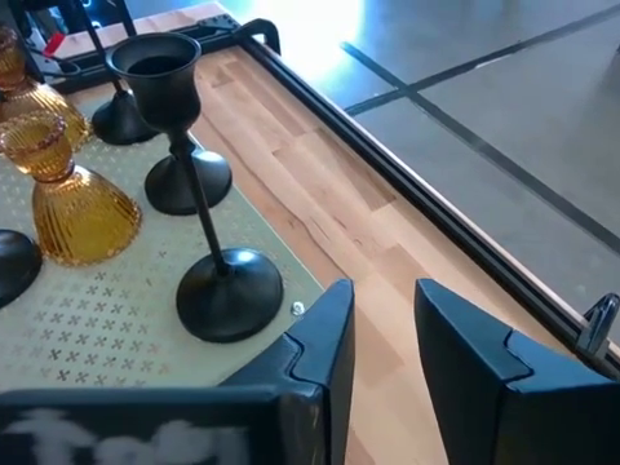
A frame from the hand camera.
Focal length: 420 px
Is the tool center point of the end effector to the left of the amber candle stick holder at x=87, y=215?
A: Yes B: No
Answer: B
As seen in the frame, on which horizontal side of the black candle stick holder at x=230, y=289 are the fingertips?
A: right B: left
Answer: A
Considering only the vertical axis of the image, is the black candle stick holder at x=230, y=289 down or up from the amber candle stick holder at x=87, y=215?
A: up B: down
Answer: B
